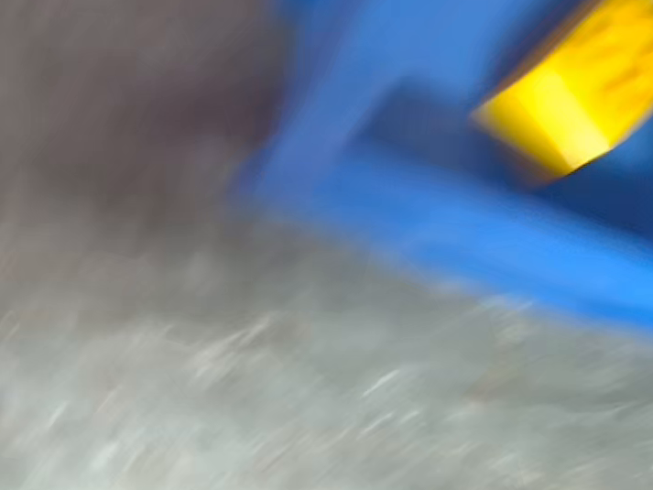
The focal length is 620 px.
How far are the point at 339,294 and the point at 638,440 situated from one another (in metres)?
0.119

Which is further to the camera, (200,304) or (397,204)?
(200,304)

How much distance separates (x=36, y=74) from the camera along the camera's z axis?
168 millimetres

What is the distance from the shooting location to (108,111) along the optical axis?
0.175 m

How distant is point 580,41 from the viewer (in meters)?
0.197

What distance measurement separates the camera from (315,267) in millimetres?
198

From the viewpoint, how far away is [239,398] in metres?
0.190

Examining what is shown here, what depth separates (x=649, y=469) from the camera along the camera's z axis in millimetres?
242

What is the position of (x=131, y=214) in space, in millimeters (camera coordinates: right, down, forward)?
(-59, -9, 178)

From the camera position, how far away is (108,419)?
0.575 feet

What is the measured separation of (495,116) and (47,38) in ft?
0.452

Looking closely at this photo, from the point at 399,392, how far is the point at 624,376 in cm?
8.1

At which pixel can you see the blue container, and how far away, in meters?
[504, 256], 0.157 meters

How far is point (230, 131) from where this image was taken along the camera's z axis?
188 millimetres

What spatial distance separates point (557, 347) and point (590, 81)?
0.268 feet

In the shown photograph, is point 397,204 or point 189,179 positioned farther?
point 189,179

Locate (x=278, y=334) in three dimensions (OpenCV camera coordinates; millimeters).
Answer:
(-16, 26, 194)
